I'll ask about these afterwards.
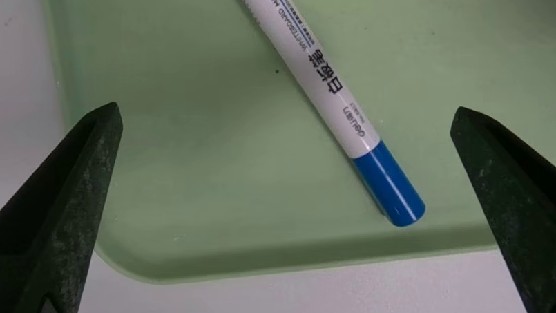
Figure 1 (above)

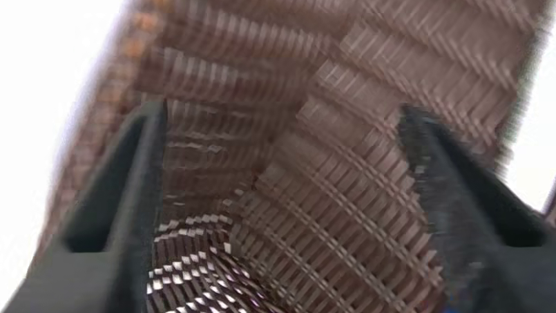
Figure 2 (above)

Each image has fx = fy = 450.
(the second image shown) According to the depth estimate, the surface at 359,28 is 21 centimeters from the camera.
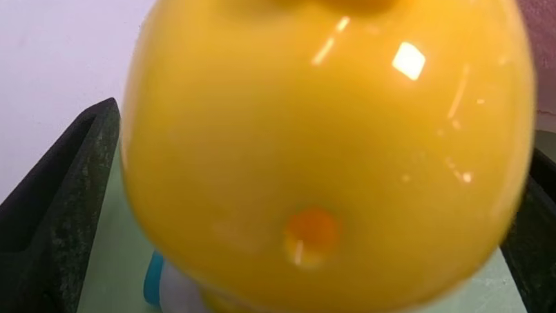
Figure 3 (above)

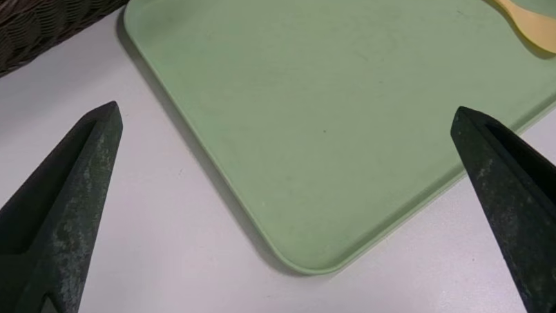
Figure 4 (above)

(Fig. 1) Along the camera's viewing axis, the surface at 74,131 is 10 centimeters out.
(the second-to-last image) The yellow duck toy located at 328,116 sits 6 centimeters from the camera.
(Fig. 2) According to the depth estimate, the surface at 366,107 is 22 centimeters from the camera.
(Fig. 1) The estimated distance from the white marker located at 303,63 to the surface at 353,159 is 5 centimeters.
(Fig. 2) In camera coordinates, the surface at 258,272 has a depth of 26 centimeters.
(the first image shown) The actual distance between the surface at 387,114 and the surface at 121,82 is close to 12 centimeters.
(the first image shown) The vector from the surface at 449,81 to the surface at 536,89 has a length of 4 centimeters.
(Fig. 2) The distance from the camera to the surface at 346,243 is 23 centimeters.
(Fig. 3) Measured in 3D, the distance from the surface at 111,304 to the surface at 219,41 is 11 centimeters.
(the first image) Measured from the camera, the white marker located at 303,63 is 17 centimeters away.
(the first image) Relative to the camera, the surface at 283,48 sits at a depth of 17 centimeters.
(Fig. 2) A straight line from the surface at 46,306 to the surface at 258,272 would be 19 centimeters long.
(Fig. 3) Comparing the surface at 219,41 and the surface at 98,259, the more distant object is the surface at 98,259.
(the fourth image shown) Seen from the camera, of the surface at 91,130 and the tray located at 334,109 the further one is the tray located at 334,109.
